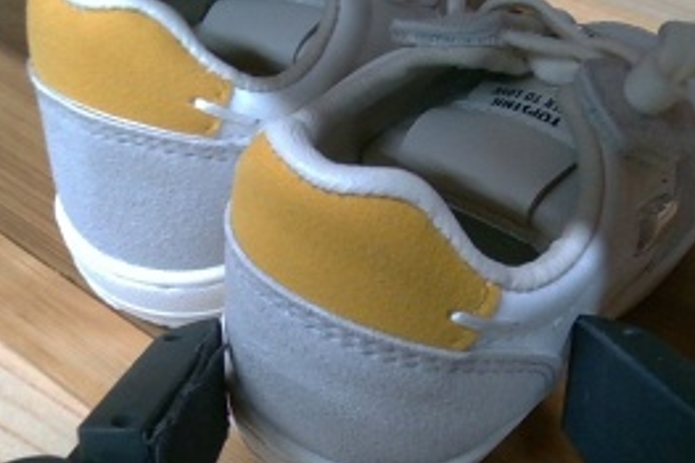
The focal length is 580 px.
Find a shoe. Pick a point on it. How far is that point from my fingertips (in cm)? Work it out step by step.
Where the fingertips would meet: pixel (396, 347), depth ≈ 11.2 cm
Shoe: pixel (474, 202), depth ≈ 9.3 cm
Ahead = object depth - fingertip depth = 9.3 - 11.2 = -1.9 cm
Right of the fingertips ≈ 1.1 cm
Down from the fingertips ≈ -2.5 cm
Total distance = √(ahead² + right² + down²) = √((-1.9)² + 1.1² + (-2.5)²) = 3.3 cm
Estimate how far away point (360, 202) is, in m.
0.07
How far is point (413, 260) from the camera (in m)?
0.07
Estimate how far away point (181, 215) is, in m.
0.12
